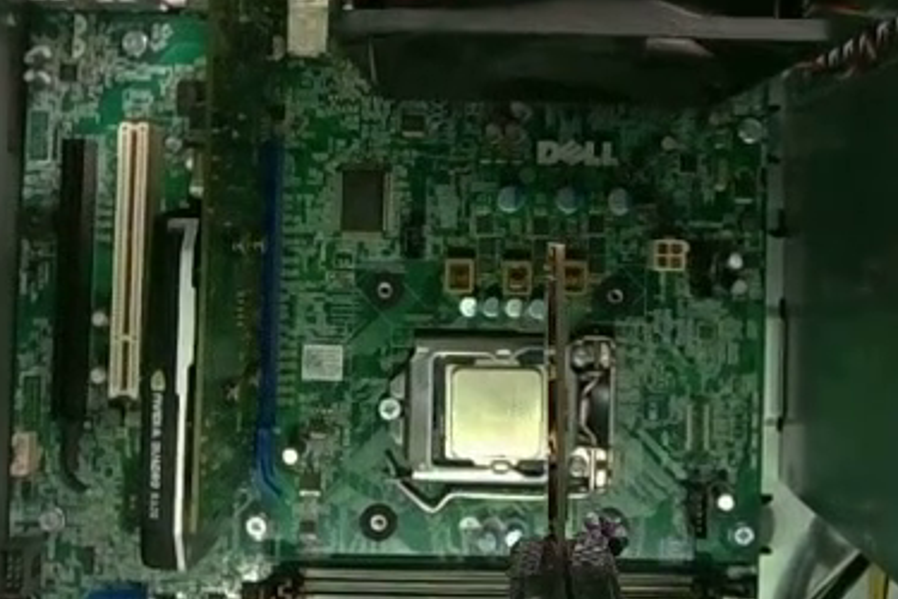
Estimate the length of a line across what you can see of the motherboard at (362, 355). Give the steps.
Physical size ≈ 24.3 cm
Endpoints: (17, 353), (762, 358)
Size in the image = sqrt((762 - 17)^2 + (358 - 353)^2) = 745 px
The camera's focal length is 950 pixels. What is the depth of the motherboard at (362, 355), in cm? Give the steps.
Distance from the camera = focal length * physical size / size in the image = 950 * 24.3 / 745 = 31.0 cm
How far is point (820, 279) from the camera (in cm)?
28.7
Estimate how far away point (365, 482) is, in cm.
30.9
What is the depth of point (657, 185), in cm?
31.4
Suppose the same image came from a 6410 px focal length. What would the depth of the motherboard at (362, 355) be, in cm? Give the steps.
Distance from the camera = focal length * physical size / size in the image = 6410 * 24.3 / 745 = 209.1 cm
